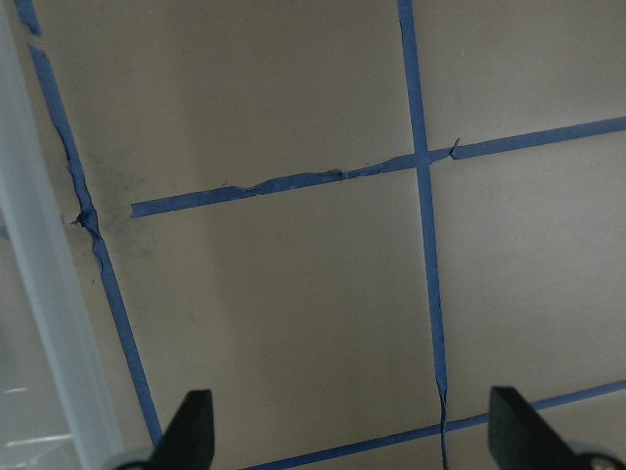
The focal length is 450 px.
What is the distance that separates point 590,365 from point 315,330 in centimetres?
25.3

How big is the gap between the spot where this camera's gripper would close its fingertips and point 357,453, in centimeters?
27.3

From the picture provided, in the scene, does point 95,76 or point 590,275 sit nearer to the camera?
point 95,76

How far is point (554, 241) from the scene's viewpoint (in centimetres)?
36.5

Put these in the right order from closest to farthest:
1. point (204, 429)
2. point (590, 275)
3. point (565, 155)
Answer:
point (204, 429)
point (565, 155)
point (590, 275)

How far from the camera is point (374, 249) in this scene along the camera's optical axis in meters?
0.348

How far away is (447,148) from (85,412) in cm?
34.4

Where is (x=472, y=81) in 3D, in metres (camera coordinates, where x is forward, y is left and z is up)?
(0.323, -0.110, 0.107)

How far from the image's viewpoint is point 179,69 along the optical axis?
29.7cm

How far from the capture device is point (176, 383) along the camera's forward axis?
14.02 inches

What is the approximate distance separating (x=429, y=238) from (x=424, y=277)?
0.032 metres

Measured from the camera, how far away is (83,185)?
1.011ft

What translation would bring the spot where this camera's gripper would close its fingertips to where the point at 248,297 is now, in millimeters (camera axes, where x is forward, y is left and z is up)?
(185, 64, 10)

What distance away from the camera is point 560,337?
391 mm

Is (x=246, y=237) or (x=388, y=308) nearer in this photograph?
(x=246, y=237)

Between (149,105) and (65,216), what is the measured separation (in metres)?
0.097

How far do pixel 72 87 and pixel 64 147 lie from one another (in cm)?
3.9

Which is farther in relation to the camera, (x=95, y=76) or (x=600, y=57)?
(x=600, y=57)

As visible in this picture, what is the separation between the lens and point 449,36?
313 mm

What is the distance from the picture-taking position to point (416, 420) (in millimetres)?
395

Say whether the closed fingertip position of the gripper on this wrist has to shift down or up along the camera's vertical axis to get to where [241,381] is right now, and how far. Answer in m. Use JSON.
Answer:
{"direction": "down", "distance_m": 0.060}

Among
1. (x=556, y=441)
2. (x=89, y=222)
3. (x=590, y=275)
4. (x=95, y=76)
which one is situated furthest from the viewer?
(x=590, y=275)

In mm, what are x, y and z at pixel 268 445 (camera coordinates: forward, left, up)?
(382, 43, -180)

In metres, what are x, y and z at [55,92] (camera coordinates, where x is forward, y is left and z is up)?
(0.291, 0.170, 0.090)

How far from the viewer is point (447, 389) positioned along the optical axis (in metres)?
0.391

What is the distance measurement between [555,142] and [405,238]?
0.135 metres

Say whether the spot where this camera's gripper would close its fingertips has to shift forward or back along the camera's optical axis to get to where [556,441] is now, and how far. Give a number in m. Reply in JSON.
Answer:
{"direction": "back", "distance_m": 0.048}
